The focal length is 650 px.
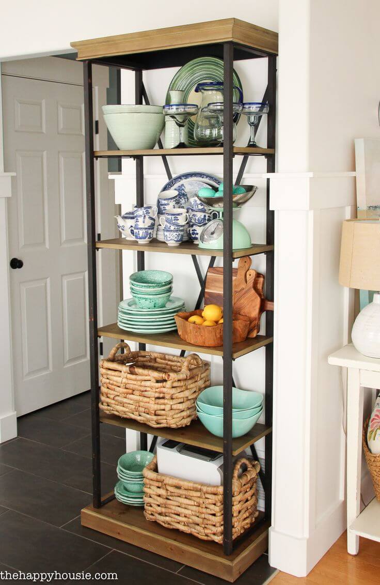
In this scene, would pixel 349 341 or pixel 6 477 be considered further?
pixel 6 477

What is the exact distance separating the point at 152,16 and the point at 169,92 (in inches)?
16.8

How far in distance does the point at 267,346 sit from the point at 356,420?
449 millimetres

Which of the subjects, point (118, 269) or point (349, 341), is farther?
point (118, 269)

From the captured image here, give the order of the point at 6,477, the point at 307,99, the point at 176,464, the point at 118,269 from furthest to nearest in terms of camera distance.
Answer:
the point at 118,269, the point at 6,477, the point at 176,464, the point at 307,99

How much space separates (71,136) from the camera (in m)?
4.17

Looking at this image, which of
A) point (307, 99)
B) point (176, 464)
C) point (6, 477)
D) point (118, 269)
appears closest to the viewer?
point (307, 99)

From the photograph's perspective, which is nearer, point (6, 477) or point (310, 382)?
point (310, 382)

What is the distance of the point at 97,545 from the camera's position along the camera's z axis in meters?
2.64

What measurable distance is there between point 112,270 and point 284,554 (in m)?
2.55

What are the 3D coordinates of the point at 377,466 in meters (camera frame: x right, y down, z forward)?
(0.73, 0.68, 2.56)

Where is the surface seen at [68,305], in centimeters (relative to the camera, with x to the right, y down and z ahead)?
(-79, 8, 429)

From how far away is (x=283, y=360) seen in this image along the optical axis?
2.42 metres

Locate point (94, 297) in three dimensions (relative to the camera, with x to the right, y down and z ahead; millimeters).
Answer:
(-386, 22, 2639)

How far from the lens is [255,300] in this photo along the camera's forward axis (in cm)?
255

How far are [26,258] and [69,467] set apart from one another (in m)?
1.32

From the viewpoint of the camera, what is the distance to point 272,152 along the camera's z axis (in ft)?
8.09

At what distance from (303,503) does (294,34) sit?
167 centimetres

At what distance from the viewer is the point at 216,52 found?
2598 mm

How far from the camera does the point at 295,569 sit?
2455 mm

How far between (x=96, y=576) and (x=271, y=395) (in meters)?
0.96

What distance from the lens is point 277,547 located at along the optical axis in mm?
2498

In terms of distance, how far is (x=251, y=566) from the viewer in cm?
252
